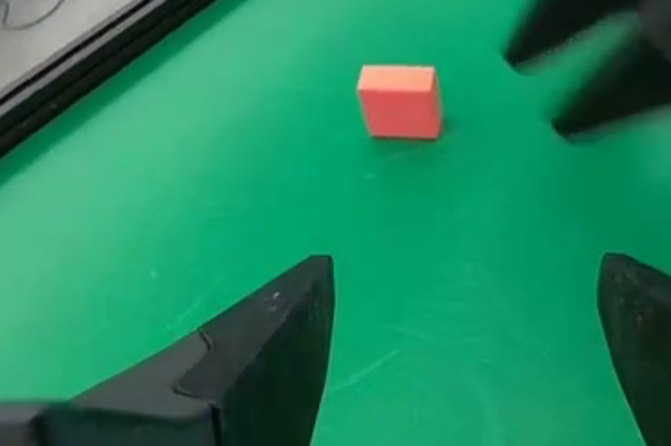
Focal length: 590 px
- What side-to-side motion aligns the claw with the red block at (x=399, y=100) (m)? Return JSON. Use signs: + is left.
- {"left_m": 0.015}
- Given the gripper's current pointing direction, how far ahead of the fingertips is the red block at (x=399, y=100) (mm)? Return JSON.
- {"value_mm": 147}
